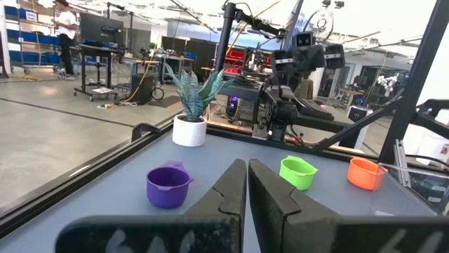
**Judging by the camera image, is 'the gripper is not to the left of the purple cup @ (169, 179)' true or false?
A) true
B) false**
A

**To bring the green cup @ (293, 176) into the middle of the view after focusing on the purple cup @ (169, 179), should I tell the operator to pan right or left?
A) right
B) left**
A

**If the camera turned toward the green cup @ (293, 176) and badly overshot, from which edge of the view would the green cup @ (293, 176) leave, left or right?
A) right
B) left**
B

